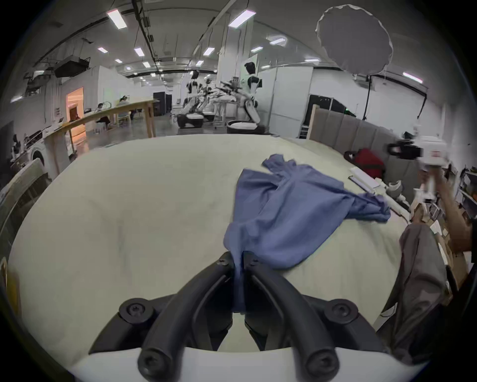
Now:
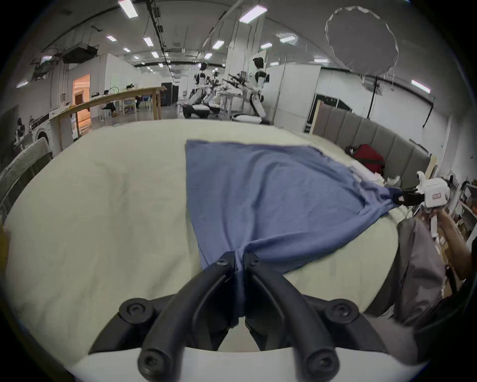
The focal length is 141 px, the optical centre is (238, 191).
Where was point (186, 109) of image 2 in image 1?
[180, 119]
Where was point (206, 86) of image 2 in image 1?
[199, 95]
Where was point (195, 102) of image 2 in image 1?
[189, 111]
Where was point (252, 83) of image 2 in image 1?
[245, 89]
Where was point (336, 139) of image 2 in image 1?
[334, 143]
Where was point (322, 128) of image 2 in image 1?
[319, 132]
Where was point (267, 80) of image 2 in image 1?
[260, 85]
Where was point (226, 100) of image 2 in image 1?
[220, 107]
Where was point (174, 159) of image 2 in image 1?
[170, 194]
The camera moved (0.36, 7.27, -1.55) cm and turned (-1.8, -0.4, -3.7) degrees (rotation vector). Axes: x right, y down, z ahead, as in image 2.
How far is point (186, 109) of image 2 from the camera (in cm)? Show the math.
Match in image 1: (180, 119)
Lens distortion: too large to triangulate
Estimated depth ≈ 298.8 cm
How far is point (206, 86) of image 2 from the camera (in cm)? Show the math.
Match in image 1: (199, 95)
Lens distortion: too large to triangulate
Estimated depth ≈ 283.9 cm
